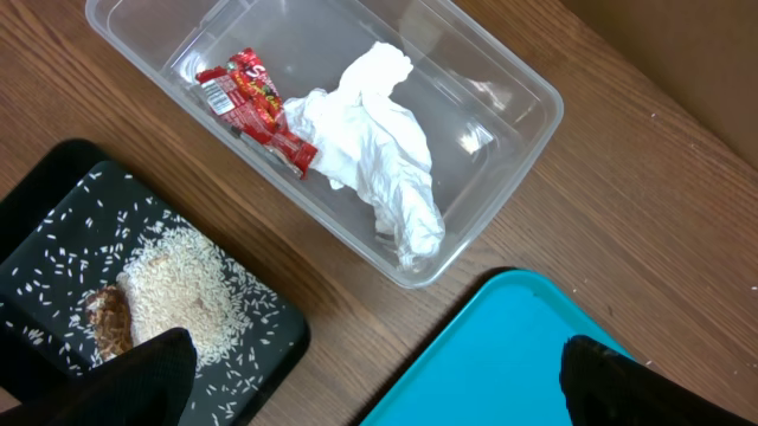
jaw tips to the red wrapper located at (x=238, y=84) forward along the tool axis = 0.296 metres
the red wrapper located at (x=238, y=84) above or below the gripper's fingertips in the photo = above
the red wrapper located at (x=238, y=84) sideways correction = 0.130 metres to the left
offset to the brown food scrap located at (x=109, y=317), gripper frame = 0.230 metres to the left, then 0.149 metres down, then 0.180 metres forward
